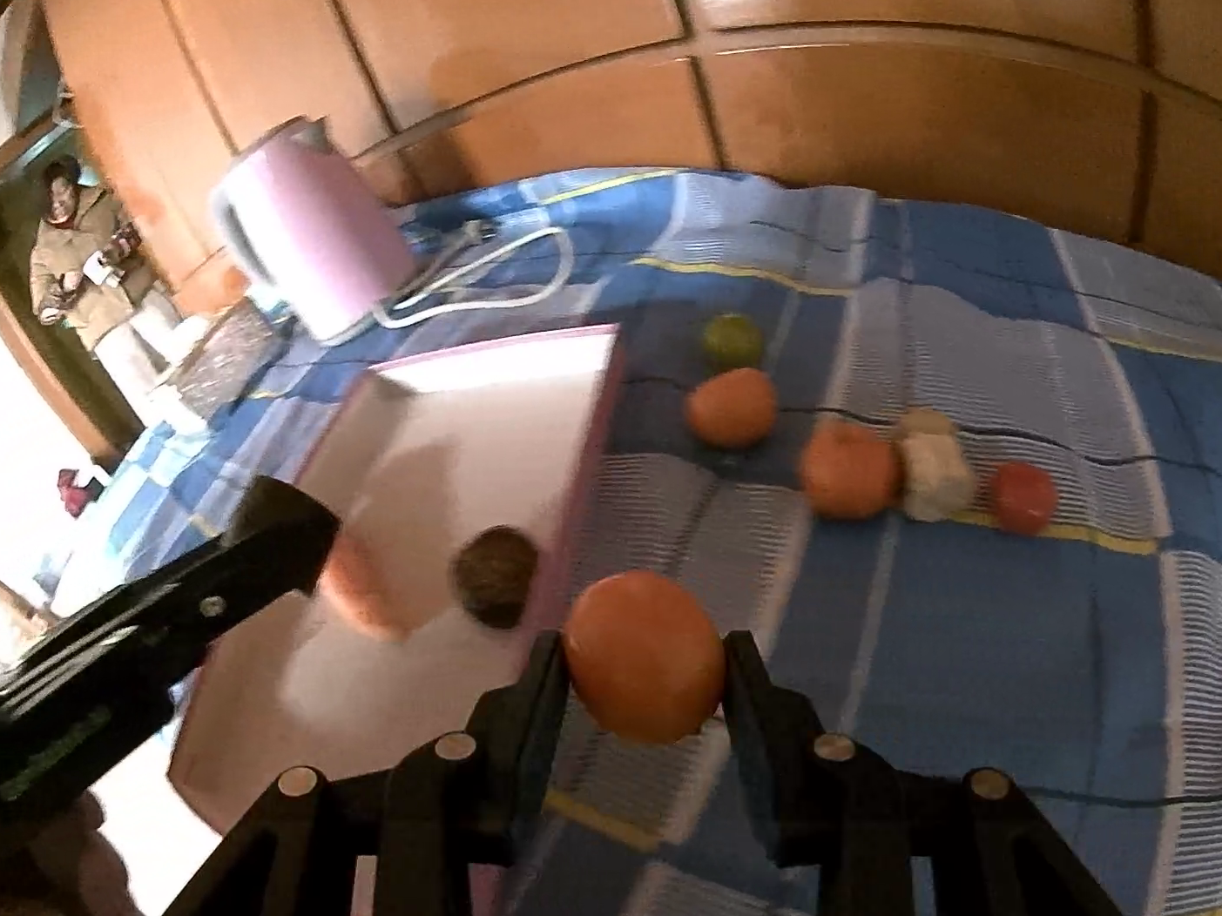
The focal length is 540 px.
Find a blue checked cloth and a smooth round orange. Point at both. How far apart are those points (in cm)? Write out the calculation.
Blue checked cloth: pixel (1090, 592), depth ≈ 15.1 cm
Smooth round orange: pixel (644, 657), depth ≈ 10.4 cm
Difference across the image ≈ 17.3 cm
Depth difference = 15.1 - 10.4 = 4.7 cm
Distance = sqrt(difference across the image^2 + depth difference^2) = sqrt(17.3^2 + 4.7^2) = 17.9 cm
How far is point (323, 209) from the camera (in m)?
0.387
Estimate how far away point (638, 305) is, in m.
0.333
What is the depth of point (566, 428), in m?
0.278
